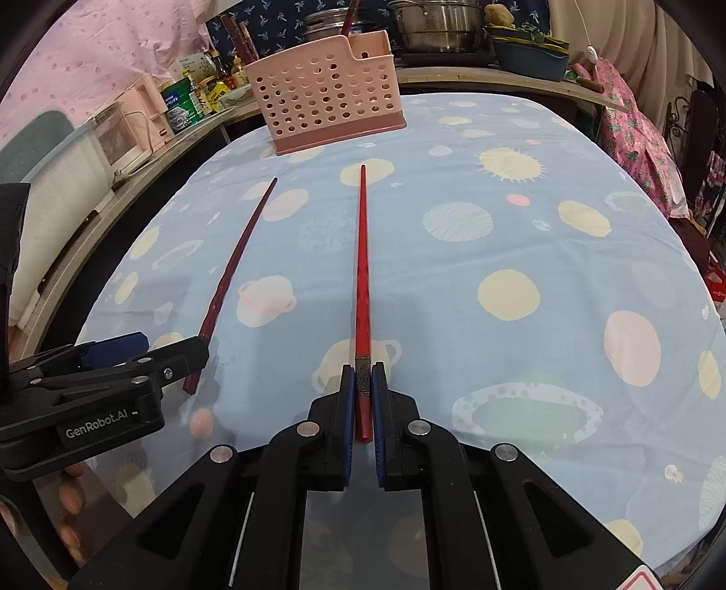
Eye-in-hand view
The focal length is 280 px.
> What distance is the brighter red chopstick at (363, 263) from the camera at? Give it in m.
about 0.170 m
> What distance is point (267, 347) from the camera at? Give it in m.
about 0.151 m
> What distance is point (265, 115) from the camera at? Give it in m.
about 0.297 m
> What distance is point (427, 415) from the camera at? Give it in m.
about 0.112 m
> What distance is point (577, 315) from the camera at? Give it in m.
about 0.118 m
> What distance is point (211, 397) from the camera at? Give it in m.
about 0.138 m
